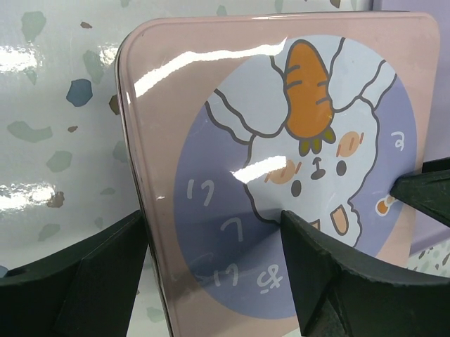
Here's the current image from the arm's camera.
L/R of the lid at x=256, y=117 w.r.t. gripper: right
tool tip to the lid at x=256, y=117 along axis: 2.5 centimetres
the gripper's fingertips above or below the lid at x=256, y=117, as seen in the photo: below
